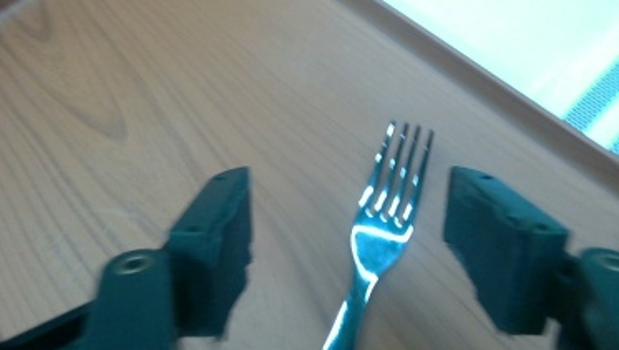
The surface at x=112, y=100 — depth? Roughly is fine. About 21 cm from the camera.
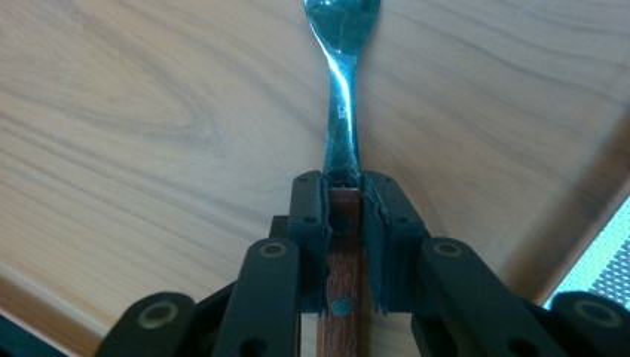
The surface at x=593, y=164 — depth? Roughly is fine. About 10 cm from the camera.
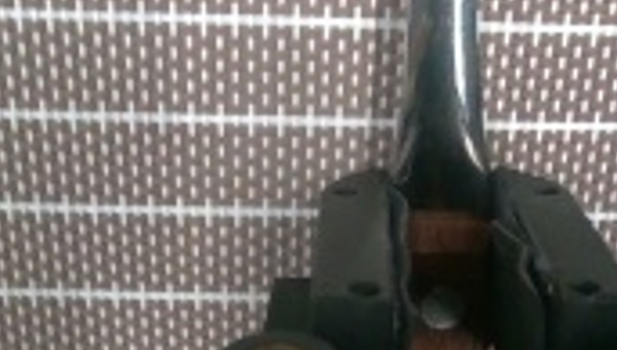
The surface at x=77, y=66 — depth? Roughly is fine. About 10 cm from the camera.
